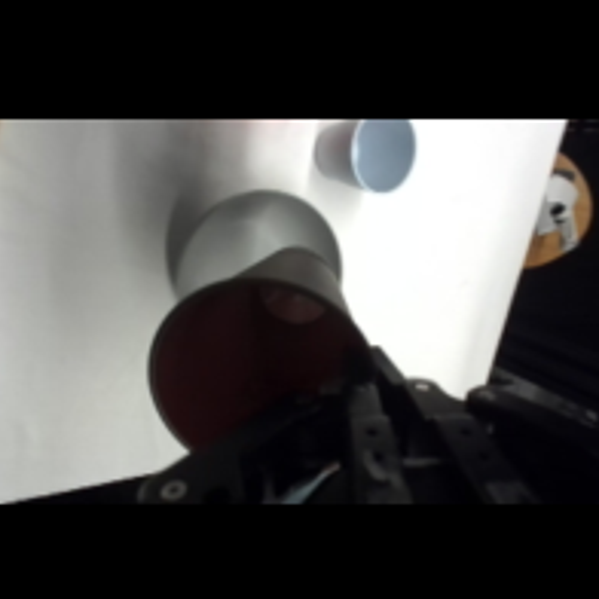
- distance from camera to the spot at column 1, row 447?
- 35.4 cm.
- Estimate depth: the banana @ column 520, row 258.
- Not found.
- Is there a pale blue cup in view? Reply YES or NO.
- YES.
